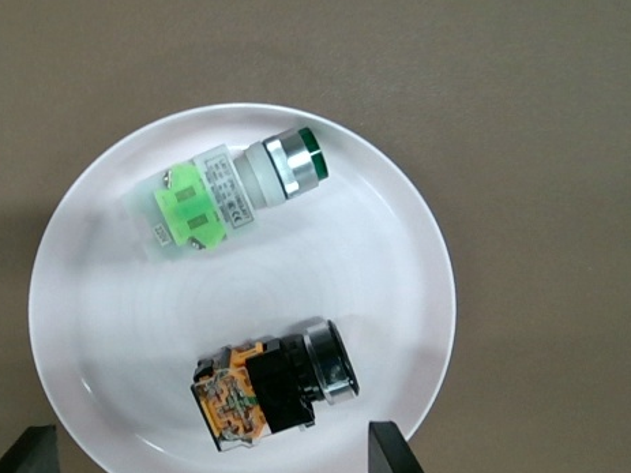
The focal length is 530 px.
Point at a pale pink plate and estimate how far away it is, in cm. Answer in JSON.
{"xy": [353, 267], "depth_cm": 24.1}
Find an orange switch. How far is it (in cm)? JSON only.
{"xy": [273, 391], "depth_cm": 22.0}
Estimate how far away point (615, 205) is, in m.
0.24
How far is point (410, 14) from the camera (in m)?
0.23
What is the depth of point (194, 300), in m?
0.24
